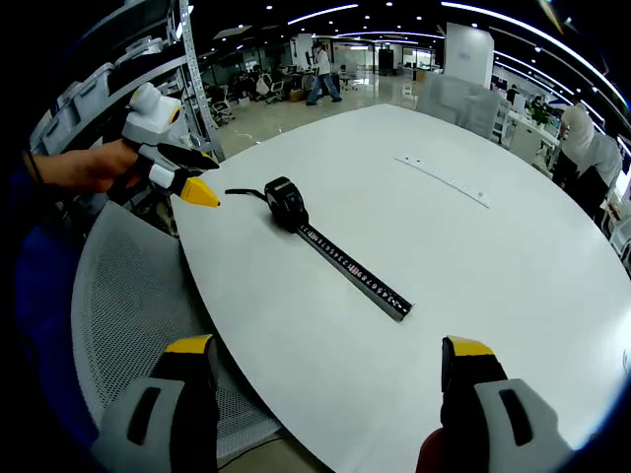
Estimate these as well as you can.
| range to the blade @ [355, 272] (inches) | 11.9 |
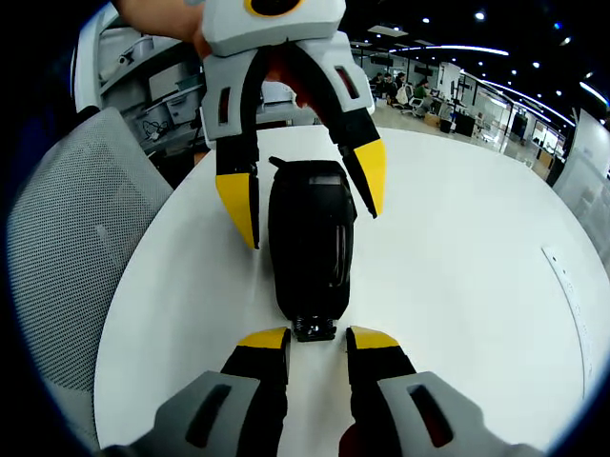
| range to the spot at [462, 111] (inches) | 125.3 |
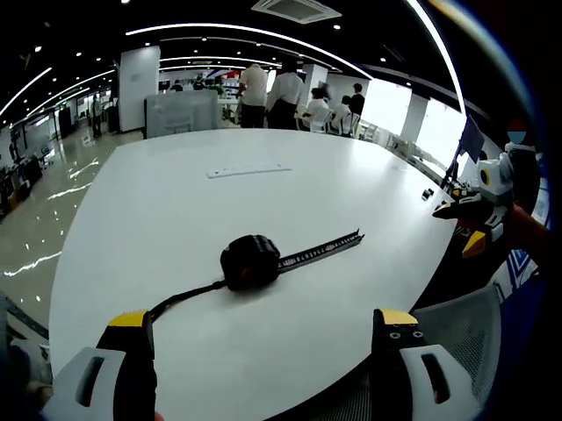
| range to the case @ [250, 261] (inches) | 9.6 |
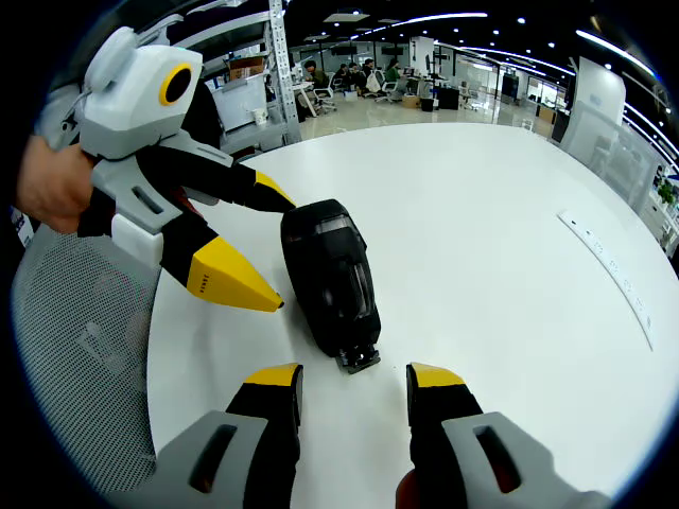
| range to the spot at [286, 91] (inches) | 27.5 |
